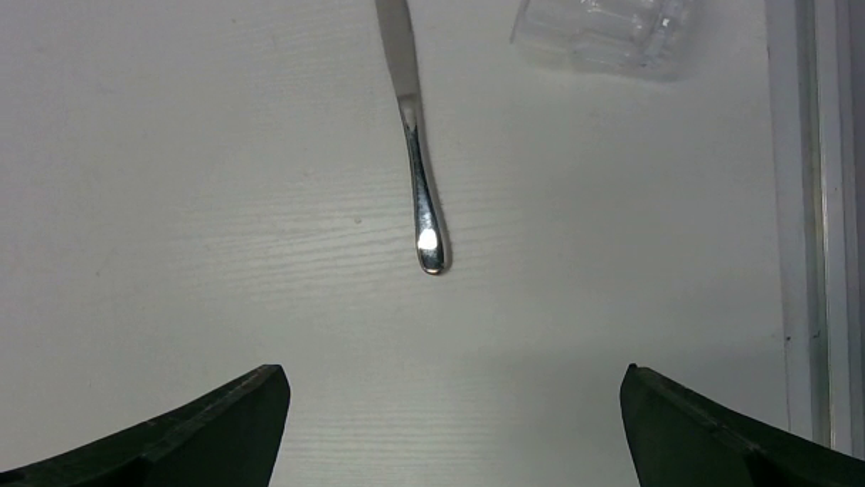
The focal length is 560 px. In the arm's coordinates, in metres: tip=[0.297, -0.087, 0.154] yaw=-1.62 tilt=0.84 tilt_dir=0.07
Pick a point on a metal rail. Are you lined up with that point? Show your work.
Metal rail: at (804, 174)
Going straight down, the gripper lands at: (494, 332)
Offset right in the image ≈ 0.159 m
Offset up in the image ≈ 0.081 m
Image right, in the arm's axes = (cos(yaw), sin(yaw)) = (cos(-1.62), sin(-1.62)) = (-0.049, -0.999)
Image up, in the arm's axes = (-sin(yaw), cos(yaw)) = (0.999, -0.049)
Move = offset right * image right + offset up * image up = 0.159 * (-0.049, -0.999) + 0.081 * (0.999, -0.049) = (0.073, -0.163) m
Target = tip + move = (0.297, -0.087) + (0.073, -0.163) = (0.370, -0.250) m
Distance to move = sqrt(0.073^2 + (-0.163)^2) = 0.179 m
Lined up (within 0.02 m)? 0.179 >= 0.02, so no
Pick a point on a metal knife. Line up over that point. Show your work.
Metal knife: at (410, 117)
Going straight down, the gripper lands at: (494, 332)
Offset right in the image ≈ -0.044 m
Offset up in the image ≈ 0.117 m
Image right, in the arm's axes = (cos(yaw), sin(yaw)) = (cos(-1.62), sin(-1.62)) = (-0.049, -0.999)
Image up, in the arm's axes = (-sin(yaw), cos(yaw)) = (0.999, -0.049)
Move = offset right * image right + offset up * image up = -0.044 * (-0.049, -0.999) + 0.117 * (0.999, -0.049) = (0.119, 0.038) m
Target = tip + move = (0.297, -0.087) + (0.119, 0.038) = (0.416, -0.049) m
Distance to move = sqrt(0.119^2 + 0.038^2) = 0.125 m
Lined up before the move (within 0.02 m)? 0.125 >= 0.02, so no
